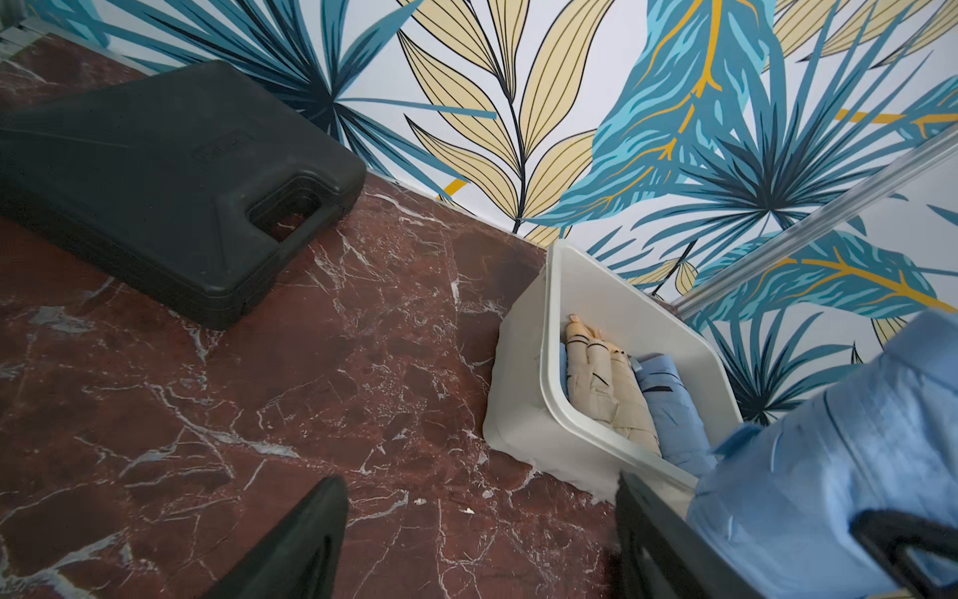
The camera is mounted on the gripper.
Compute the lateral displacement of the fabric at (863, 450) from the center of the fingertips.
Roughly 6.9 in to the right.
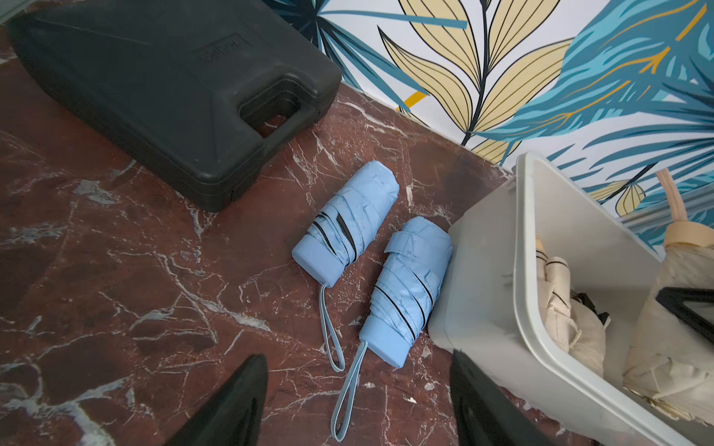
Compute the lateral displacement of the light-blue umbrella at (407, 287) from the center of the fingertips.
Roughly 2.2 in to the right.
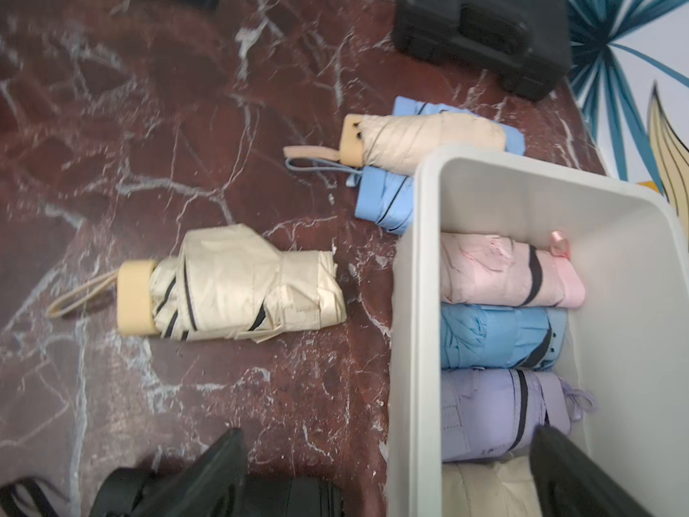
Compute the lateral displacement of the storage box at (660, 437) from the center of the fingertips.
Roughly 7.7 in to the right.
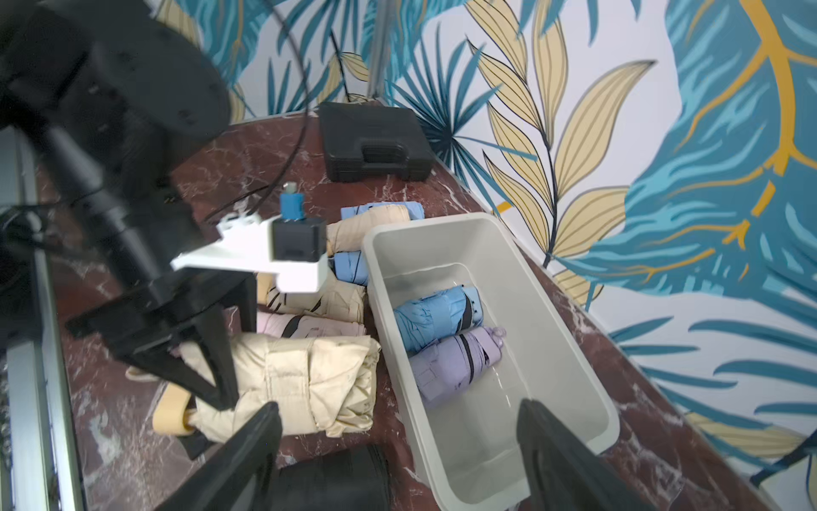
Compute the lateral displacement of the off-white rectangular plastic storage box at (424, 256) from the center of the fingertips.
Roughly 1.2 in to the right.
